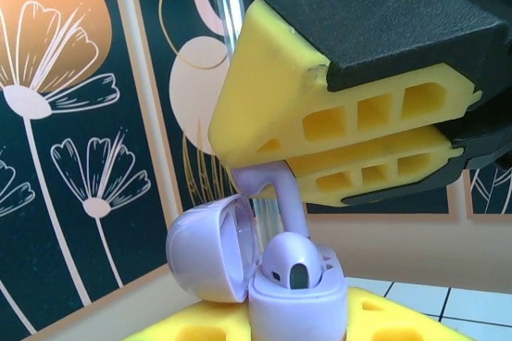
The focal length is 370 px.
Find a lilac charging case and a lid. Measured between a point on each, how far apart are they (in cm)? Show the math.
Lilac charging case: pixel (295, 319), depth ≈ 6.4 cm
Lid: pixel (207, 260), depth ≈ 7.0 cm
Difference across the image ≈ 1.9 cm
Depth difference = 7.0 - 6.4 = 0.6 cm
Straight-line distance = sqrt(difference across the image^2 + depth difference^2) = sqrt(1.9^2 + 0.6^2) = 2.0 cm
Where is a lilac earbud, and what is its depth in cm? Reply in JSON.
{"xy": [291, 200], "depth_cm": 8.8}
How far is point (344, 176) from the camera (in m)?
0.112
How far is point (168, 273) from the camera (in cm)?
65.9
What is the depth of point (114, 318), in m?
0.566
